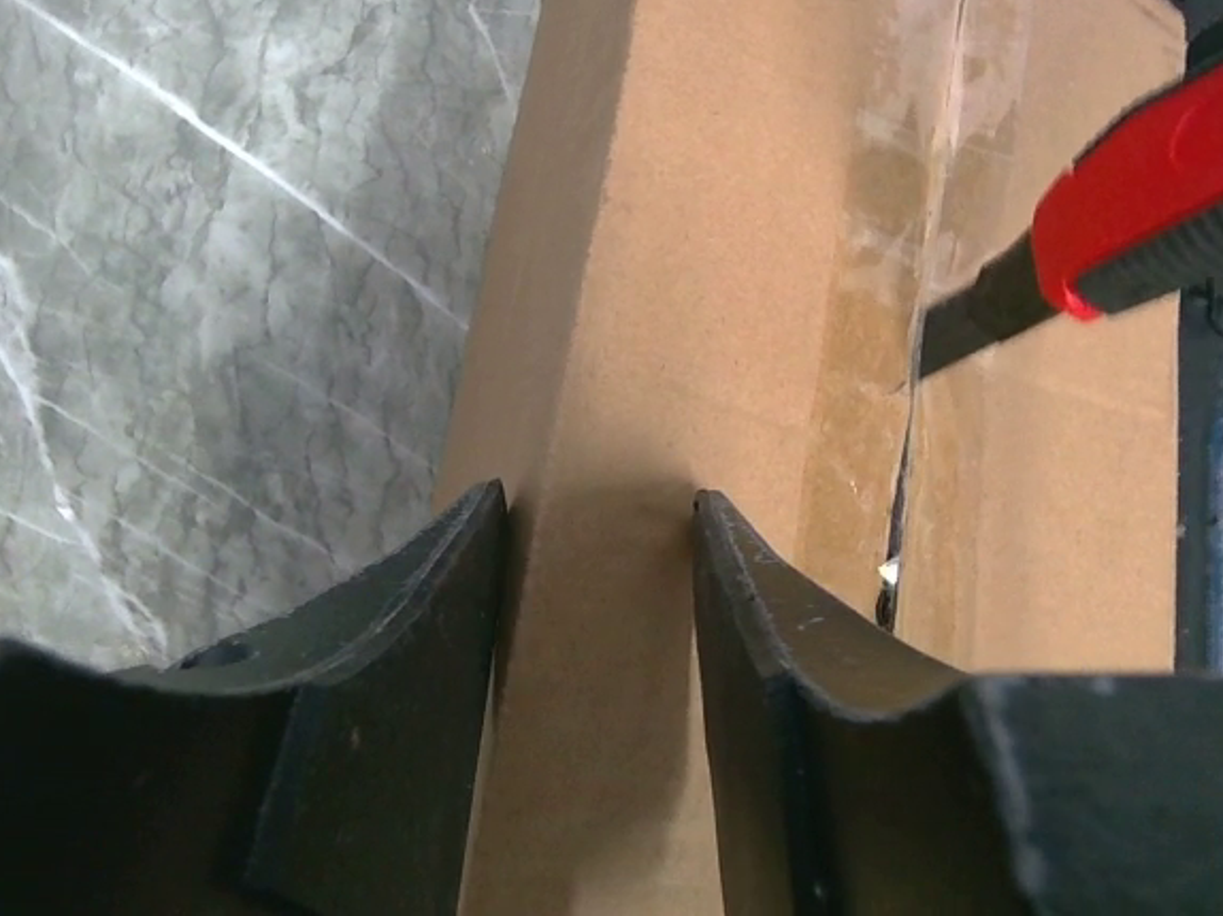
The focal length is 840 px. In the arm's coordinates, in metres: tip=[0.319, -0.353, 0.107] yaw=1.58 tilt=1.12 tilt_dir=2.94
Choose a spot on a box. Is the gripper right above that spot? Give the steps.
Box: pixel (797, 105)
Spot straight below the gripper: (599, 509)
Error right in the image ~ 0.038 m
Error up in the image ~ 0.083 m
Image right, in the arm's axes = (cos(yaw), sin(yaw)) = (cos(1.58), sin(1.58)) = (-0.009, 1.000)
Image up, in the arm's axes = (-sin(yaw), cos(yaw)) = (-1.000, -0.009)
Move = error right * image right + error up * image up = 0.038 * (-0.009, 1.000) + 0.083 * (-1.000, -0.009) = (-0.083, 0.037) m
Goal = tip + move = (0.319, -0.353) + (-0.083, 0.037) = (0.236, -0.316) m
Length of the move = sqrt((-0.083)**2 + 0.037**2) = 0.091 m
Lined up (within 0.02 m)? 0.091 >= 0.02, so no
